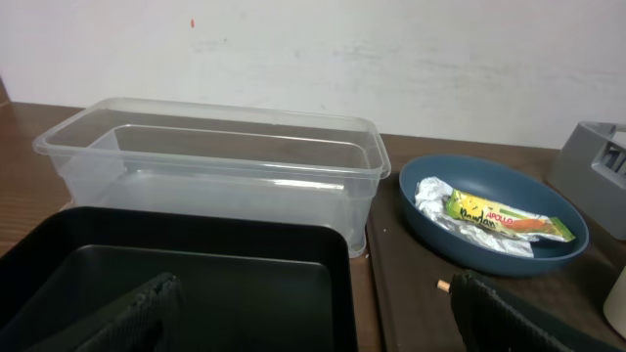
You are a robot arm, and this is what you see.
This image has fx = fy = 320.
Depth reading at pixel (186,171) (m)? 0.281 metres
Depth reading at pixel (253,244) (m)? 0.309 metres
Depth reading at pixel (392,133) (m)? 0.627 metres
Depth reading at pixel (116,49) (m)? 0.546 metres
